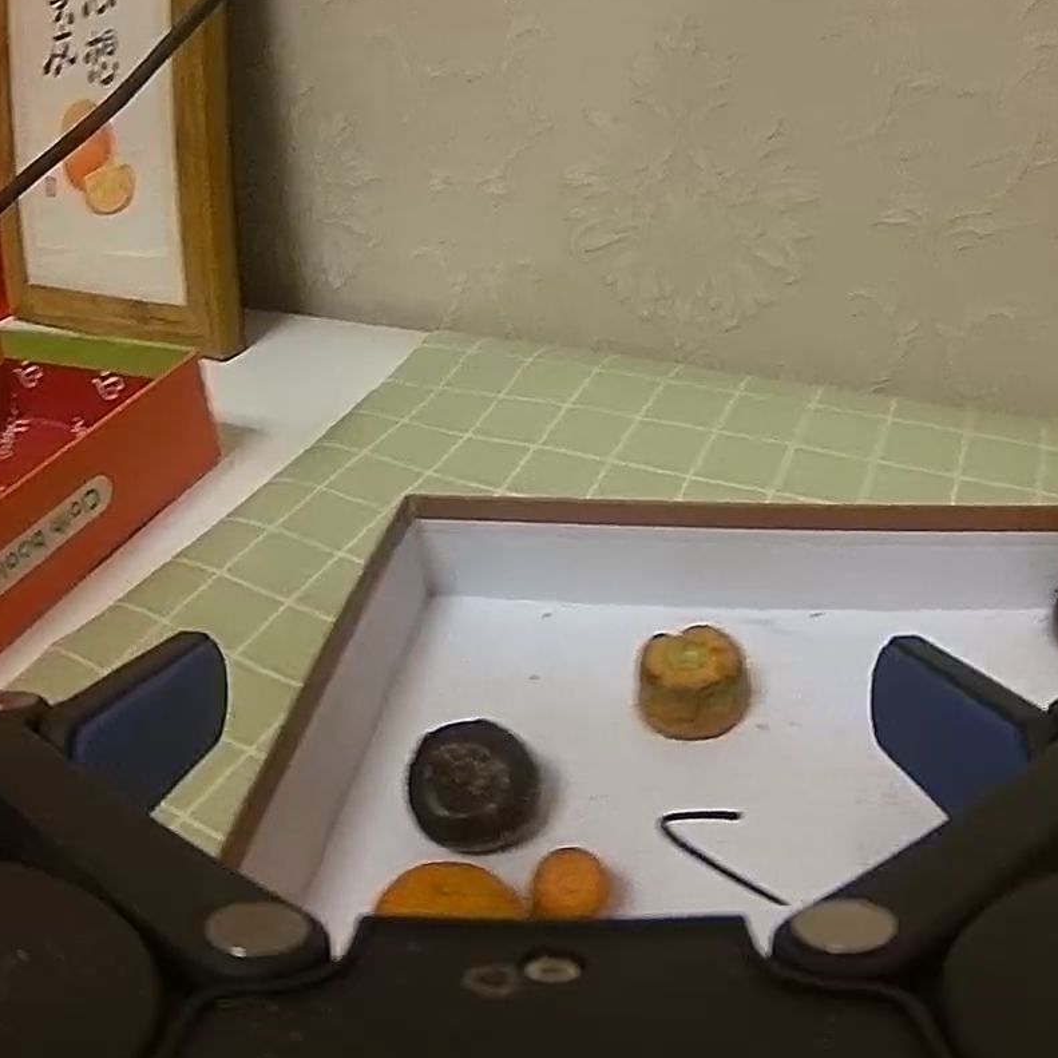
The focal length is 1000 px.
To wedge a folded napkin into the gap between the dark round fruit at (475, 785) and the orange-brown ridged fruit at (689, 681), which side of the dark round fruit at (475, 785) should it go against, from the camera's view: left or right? Right.
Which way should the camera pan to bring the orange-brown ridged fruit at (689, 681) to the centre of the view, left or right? Right.
